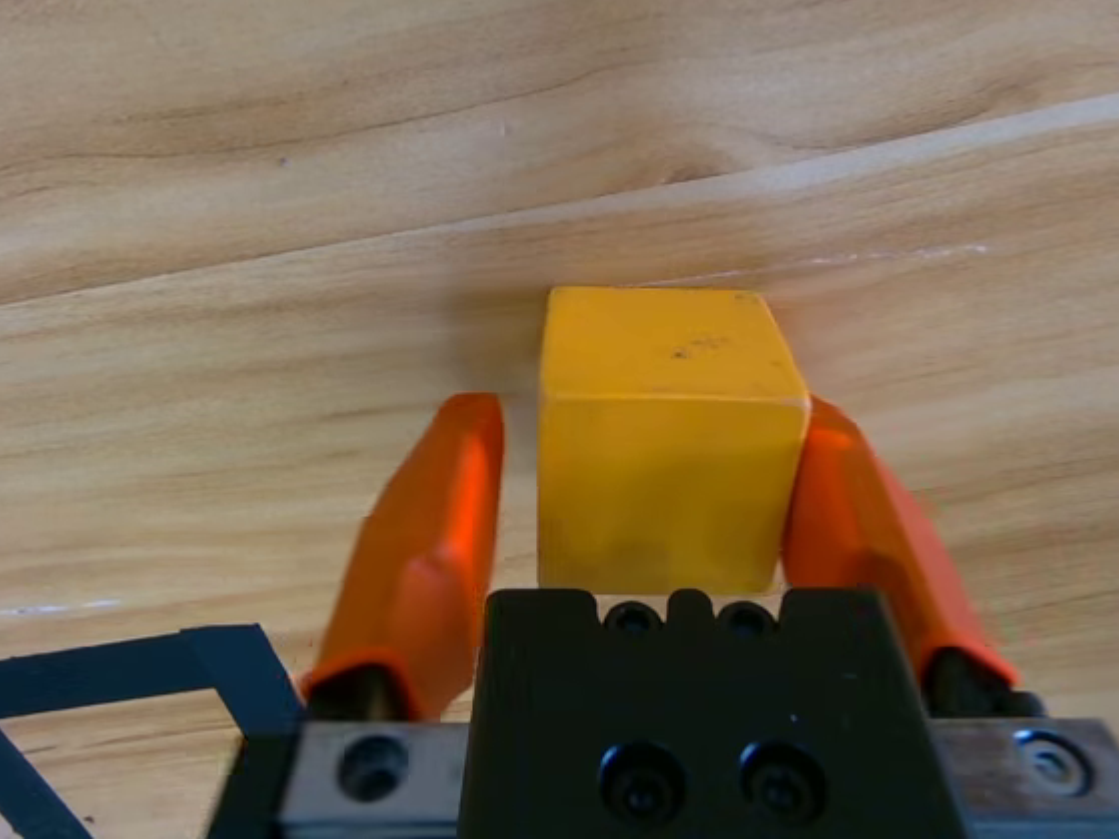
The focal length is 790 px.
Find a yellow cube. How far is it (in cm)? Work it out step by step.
Position in the image: (673, 399)
Edge pixels: (539, 440), (801, 440)
Size in pixels = 801 - 539 = 262 px
Physical size: about 3.9 cm
Depth = focal length * physical size / size in pixels = 790 * 3.9 / 262 = 11.8 cm
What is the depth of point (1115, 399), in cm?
15.9
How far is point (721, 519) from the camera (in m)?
0.124
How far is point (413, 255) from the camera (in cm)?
14.3
